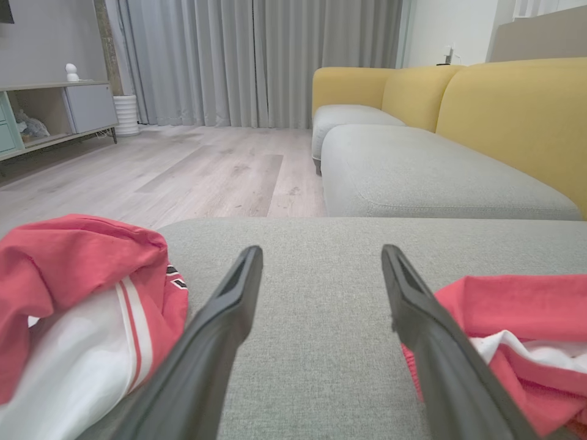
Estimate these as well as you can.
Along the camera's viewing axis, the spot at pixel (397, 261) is nine centimetres out.
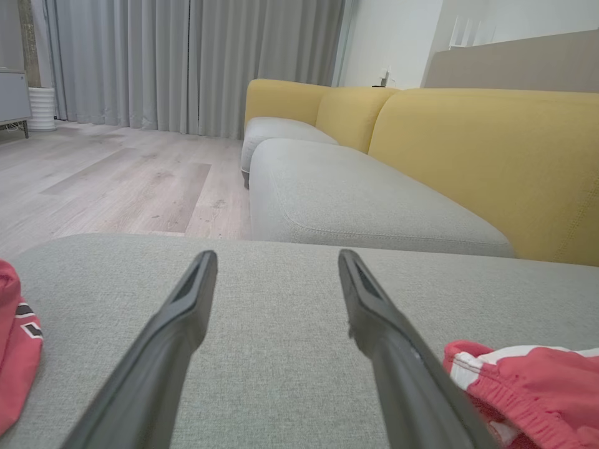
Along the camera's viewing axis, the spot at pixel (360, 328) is eight centimetres out.
